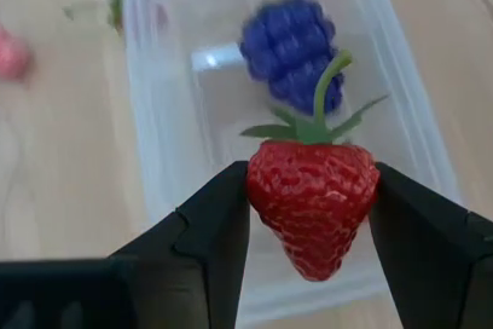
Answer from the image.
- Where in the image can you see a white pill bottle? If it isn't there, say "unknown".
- unknown
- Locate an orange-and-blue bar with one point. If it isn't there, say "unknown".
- unknown
- Where in the image can you see the purple grape-like fruit? If it isn't there, say "unknown".
- (285, 44)
- Point to a red toy strawberry. If it isn't there, say "unknown".
- (313, 202)
